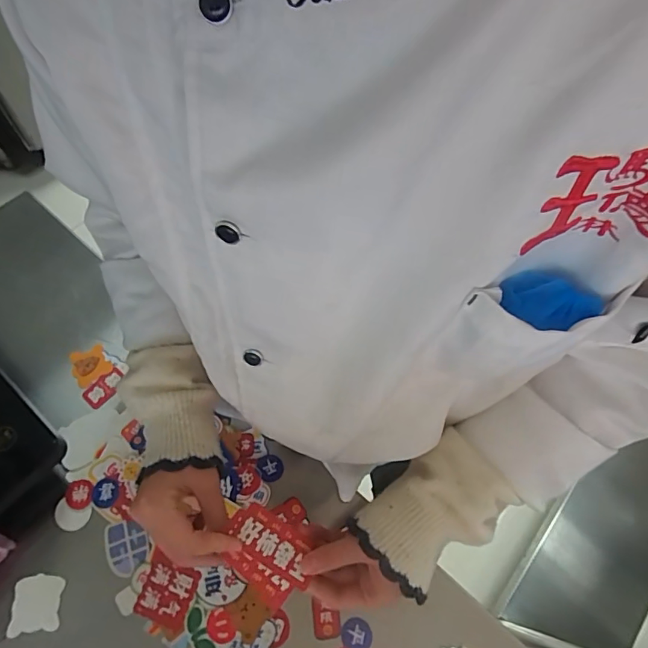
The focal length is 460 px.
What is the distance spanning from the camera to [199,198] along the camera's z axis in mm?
235

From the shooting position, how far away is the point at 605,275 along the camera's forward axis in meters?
0.223

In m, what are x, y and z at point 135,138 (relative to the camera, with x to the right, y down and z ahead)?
(-0.097, -0.096, 0.238)

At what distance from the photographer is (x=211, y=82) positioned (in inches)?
8.10

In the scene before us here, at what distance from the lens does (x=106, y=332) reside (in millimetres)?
553

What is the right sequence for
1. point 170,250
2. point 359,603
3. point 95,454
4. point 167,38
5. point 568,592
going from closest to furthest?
point 167,38, point 170,250, point 359,603, point 95,454, point 568,592

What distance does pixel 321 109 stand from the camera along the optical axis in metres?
0.195

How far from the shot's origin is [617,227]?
0.208m

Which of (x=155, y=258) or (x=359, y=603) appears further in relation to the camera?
(x=359, y=603)

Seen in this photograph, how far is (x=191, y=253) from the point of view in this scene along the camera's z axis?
28.7 centimetres

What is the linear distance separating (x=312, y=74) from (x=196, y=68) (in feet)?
0.175

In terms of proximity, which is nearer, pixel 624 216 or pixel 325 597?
pixel 624 216

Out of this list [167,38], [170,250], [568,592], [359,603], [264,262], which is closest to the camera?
[167,38]

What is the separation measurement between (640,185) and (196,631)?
0.495 m

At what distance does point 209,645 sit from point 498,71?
1.655 ft

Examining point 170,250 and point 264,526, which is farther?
point 264,526

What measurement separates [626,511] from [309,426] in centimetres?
113.2

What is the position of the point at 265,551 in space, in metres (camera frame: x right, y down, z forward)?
(-0.045, 0.176, 0.356)

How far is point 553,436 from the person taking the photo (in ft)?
1.073

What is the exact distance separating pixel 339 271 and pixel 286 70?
0.096 metres

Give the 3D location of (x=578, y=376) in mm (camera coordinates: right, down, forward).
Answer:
(178, 36, 323)

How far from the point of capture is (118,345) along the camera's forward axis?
0.547 m

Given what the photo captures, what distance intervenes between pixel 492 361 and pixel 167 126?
0.685 feet
